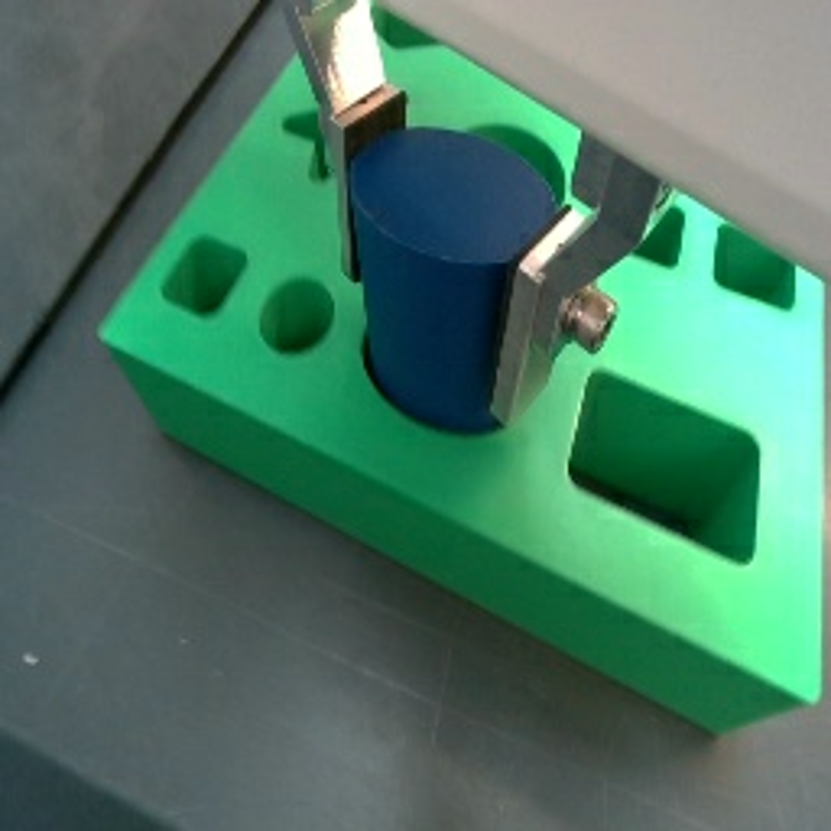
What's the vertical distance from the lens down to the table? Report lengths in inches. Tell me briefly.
It's 7.5 inches up.

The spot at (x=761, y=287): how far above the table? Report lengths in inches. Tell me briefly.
It's 1.3 inches up.

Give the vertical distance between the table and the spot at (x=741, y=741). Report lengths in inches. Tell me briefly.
Its height is 0.0 inches.

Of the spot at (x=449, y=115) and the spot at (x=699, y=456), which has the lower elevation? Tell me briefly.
The spot at (x=699, y=456) is lower.

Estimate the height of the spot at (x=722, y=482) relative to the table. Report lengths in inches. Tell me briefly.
It's 1.0 inches up.

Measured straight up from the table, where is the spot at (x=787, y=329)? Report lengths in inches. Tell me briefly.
It's 1.9 inches up.

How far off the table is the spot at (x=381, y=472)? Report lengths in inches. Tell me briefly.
Its height is 2.0 inches.

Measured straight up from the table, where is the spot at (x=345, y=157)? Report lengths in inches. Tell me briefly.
Its height is 4.1 inches.

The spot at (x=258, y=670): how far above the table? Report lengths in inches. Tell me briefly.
Its height is 0.0 inches.

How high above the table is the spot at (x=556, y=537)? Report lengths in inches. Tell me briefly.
It's 1.9 inches up.

